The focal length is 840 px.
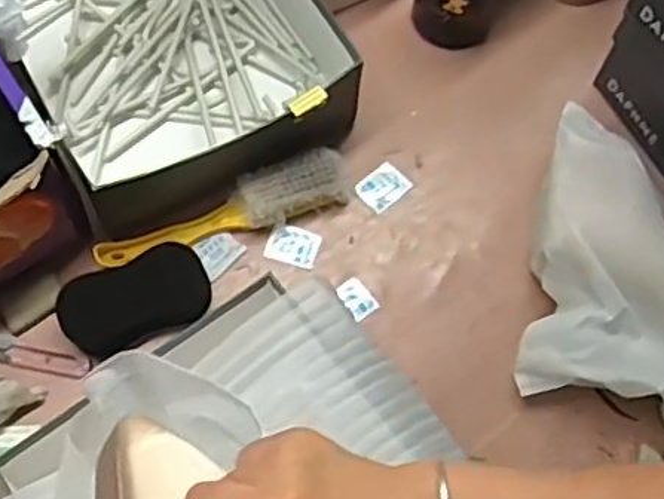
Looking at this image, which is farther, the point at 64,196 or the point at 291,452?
the point at 64,196

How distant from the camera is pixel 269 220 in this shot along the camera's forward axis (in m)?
0.733

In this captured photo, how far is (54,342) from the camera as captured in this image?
697mm

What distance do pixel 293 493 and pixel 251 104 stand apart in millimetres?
494

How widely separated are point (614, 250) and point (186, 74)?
16.33 inches

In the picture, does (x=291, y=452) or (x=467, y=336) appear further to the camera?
(x=467, y=336)

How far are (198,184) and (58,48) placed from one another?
0.217m

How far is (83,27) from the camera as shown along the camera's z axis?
81.7 cm

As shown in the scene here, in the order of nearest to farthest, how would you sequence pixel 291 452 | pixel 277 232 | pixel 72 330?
pixel 291 452 → pixel 72 330 → pixel 277 232

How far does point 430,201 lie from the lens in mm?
773

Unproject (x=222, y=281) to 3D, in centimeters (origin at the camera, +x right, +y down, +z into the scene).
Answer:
(-9.9, 2.9, 74.0)

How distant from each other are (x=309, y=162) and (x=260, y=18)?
180mm

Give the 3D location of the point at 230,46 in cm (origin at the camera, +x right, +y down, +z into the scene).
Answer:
(-9.9, -19.5, 80.6)

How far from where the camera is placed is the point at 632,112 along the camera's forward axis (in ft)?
2.595

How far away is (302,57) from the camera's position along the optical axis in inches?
31.93

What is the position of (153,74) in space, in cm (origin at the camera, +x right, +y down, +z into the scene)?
(-17.3, -16.8, 79.6)

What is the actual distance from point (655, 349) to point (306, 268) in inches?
11.21

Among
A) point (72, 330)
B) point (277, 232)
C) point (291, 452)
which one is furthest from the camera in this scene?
point (277, 232)

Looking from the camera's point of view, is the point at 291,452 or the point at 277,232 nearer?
the point at 291,452

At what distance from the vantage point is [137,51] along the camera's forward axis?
0.801 meters

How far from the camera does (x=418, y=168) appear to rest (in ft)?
2.575

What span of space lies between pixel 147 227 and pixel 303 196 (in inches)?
5.64

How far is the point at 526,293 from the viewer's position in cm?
73.1
